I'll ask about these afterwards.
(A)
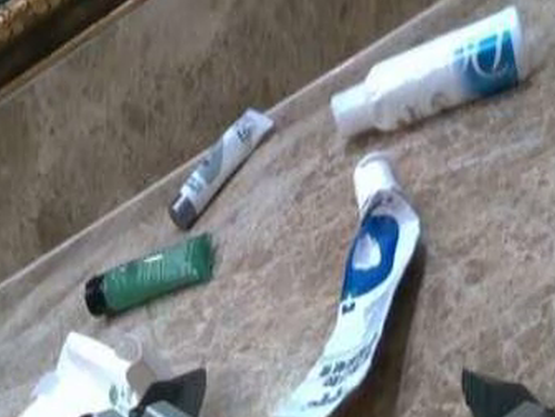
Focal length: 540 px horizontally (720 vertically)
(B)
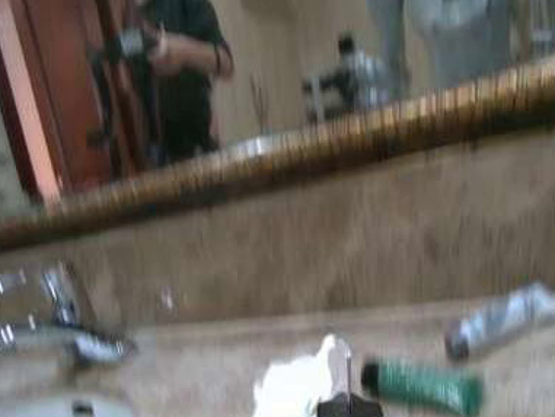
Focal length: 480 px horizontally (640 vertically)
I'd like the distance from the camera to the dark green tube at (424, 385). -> ~38.9 cm
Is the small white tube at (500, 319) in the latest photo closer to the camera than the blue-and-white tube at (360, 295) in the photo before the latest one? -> no
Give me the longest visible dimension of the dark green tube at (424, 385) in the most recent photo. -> ~10.1 cm
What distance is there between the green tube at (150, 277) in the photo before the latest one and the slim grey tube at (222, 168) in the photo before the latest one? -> ~10.5 cm
